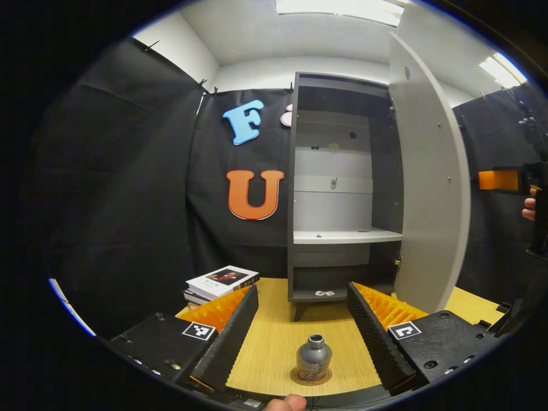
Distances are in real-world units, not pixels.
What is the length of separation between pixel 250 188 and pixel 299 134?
392mm

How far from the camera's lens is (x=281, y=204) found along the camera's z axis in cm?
91.0

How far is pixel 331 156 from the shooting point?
72.0 centimetres

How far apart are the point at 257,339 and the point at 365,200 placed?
72.0cm

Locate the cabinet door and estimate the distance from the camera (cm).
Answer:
(429, 188), 33.6 cm

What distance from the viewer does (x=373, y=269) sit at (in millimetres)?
623

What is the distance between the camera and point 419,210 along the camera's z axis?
376 millimetres

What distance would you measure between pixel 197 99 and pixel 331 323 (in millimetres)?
1468

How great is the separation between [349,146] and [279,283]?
0.789 m

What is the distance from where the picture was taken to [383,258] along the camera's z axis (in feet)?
1.824

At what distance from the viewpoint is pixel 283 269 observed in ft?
2.954

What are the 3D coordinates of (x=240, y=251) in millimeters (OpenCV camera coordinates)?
(-184, 273, 934)

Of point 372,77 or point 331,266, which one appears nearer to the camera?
point 331,266

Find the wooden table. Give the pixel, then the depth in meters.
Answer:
(274, 342), 0.379 meters

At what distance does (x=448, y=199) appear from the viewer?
26.7 cm

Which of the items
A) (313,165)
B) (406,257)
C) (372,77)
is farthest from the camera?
(372,77)

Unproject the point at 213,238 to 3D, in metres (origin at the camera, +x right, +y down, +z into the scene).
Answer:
(-0.340, 0.201, 0.955)

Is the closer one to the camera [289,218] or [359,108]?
[289,218]

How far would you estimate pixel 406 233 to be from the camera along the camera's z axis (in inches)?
17.14

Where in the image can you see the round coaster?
[302,382]
